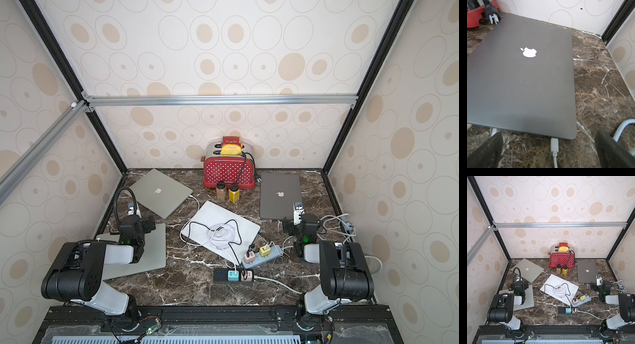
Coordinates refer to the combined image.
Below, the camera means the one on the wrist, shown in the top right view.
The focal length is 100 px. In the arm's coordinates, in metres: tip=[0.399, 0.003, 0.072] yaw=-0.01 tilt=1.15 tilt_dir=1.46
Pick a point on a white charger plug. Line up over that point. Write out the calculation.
White charger plug: at (554, 142)
Where the gripper would land: (541, 145)
Gap right in the image ≈ 0.017 m
Gap up in the image ≈ 0.002 m
Image right, in the arm's axes = (cos(yaw), sin(yaw)) = (cos(-0.01), sin(-0.01)) = (1.000, -0.010)
Image up, in the arm's axes = (-sin(yaw), cos(yaw)) = (0.010, 1.000)
Move = gap right × image right + gap up × image up = 0.017 × (1.000, -0.010) + 0.002 × (0.010, 1.000) = (0.017, 0.002) m
Goal = tip + move = (0.399, 0.003) + (0.017, 0.002) = (0.416, 0.005) m
Distance to move = √(0.017² + 0.002²) = 0.017 m
Lined up before the move (within 0.02 m)? 0.017 < 0.02, so yes
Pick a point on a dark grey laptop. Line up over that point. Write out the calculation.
Dark grey laptop: at (509, 79)
Where the gripper would land: (541, 145)
Gap right in the image ≈ -0.066 m
Gap up in the image ≈ 0.090 m
Image right, in the arm's axes = (cos(yaw), sin(yaw)) = (cos(-0.01), sin(-0.01)) = (1.000, -0.010)
Image up, in the arm's axes = (-sin(yaw), cos(yaw)) = (0.010, 1.000)
Move = gap right × image right + gap up × image up = -0.066 × (1.000, -0.010) + 0.090 × (0.010, 1.000) = (-0.065, 0.091) m
Goal = tip + move = (0.399, 0.003) + (-0.065, 0.091) = (0.334, 0.094) m
Distance to move = √((-0.065)² + 0.091²) = 0.112 m
Lined up before the move (within 0.02 m)? 0.112 ≥ 0.02, so no
